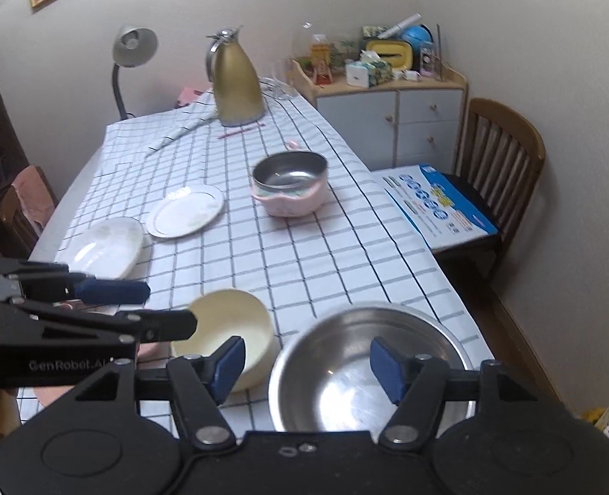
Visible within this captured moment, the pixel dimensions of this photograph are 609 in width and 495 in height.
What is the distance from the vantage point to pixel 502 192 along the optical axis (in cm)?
94.3

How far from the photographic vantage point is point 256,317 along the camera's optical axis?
361 mm

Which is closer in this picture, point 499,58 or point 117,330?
point 117,330

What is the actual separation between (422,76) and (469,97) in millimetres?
199

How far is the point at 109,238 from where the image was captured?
1.773 ft

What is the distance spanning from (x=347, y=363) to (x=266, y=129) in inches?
27.24

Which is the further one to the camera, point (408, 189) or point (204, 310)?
point (408, 189)

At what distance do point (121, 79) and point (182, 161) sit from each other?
2.285 feet

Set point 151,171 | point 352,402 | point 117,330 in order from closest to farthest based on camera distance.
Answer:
point 117,330, point 352,402, point 151,171

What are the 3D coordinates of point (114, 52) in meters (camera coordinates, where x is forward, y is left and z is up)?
(0.698, 0.566, 0.592)

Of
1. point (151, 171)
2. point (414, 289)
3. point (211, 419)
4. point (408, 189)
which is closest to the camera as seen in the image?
point (211, 419)

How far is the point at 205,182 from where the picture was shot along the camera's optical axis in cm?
66.3

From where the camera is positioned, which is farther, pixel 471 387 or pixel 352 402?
pixel 352 402

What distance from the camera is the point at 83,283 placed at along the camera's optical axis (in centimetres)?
18.3

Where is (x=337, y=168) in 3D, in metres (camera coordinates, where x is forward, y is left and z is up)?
(0.639, -0.067, 0.163)

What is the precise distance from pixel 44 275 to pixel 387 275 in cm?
39.3

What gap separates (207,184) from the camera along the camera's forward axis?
0.621m

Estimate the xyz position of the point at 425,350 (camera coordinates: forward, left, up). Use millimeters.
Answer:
(308, -128, -107)

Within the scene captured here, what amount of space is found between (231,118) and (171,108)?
499mm

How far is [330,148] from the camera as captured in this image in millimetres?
704

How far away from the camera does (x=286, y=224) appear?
20.75 inches

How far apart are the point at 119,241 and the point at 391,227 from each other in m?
0.489

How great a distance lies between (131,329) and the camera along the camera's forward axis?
12.6 centimetres
